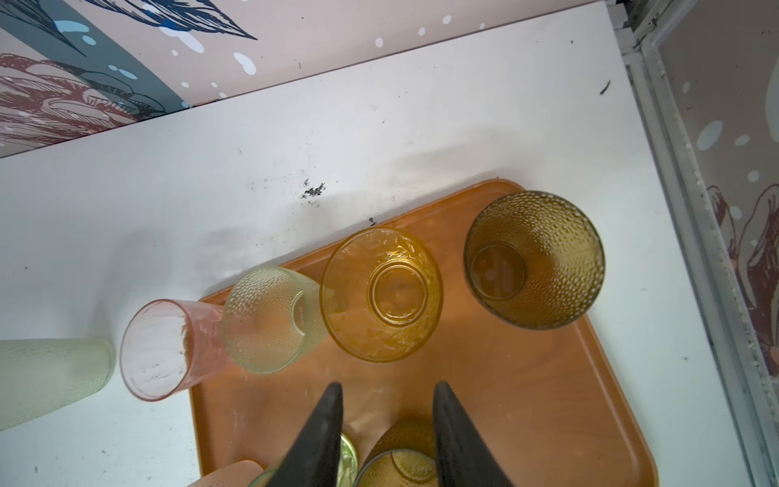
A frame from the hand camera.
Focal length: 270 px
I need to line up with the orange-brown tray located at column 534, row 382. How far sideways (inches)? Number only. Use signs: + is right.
+5.0
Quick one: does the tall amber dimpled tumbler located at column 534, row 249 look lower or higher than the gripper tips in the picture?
higher
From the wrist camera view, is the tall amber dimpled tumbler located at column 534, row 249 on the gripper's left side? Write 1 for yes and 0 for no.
0
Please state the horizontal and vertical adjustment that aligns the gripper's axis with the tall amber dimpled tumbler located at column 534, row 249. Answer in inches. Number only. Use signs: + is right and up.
+4.9, -0.9
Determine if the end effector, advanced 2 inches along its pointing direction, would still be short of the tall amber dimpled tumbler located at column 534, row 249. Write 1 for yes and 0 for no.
1
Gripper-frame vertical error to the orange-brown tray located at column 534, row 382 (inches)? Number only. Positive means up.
-4.8
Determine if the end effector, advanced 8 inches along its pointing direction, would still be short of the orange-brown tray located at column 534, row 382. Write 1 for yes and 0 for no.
0
